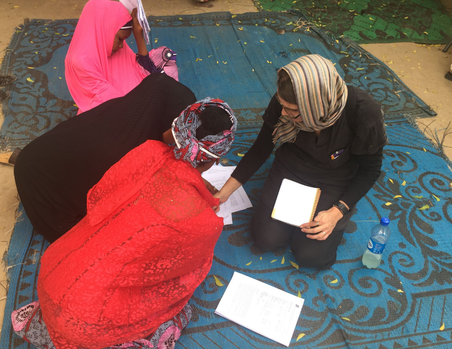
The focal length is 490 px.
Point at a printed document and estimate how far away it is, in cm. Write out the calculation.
Position in the image: (261, 307)
Opposite edges: (225, 291), (295, 324)
Size in the image = sqrt((295 - 225)^2 + (324 - 291)^2) = 77 px
Actual size: about 26.7 cm
Distance = focal length * actual size / size in the image = 490 * 26.7 / 77 = 169.9 cm
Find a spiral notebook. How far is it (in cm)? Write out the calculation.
Position in the image: (295, 203)
Opposite edges: (273, 218), (317, 188)
Size in the image = sqrt((317 - 273)^2 + (218 - 188)^2) = 53 px
Actual size: about 19.1 cm
Distance = focal length * actual size / size in the image = 490 * 19.1 / 53 = 176.6 cm
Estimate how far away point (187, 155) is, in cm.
131.5
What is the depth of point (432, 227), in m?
1.938
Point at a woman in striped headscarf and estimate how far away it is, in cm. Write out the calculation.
Position in the image: (314, 157)
Opposite edges: (299, 264), (331, 63)
Size in the image = sqrt((331 - 299)^2 + (264 - 63)^2) = 204 px
Actual size: about 70.9 cm
Distance = focal length * actual size / size in the image = 490 * 70.9 / 204 = 170.3 cm
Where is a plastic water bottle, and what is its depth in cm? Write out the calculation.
Position in the image: (376, 243)
Opposite edges: (368, 267), (386, 217)
Size in the image = sqrt((386 - 368)^2 + (267 - 217)^2) = 53 px
Actual size: about 19.7 cm
Distance = focal length * actual size / size in the image = 490 * 19.7 / 53 = 182.1 cm
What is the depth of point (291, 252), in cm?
184.4
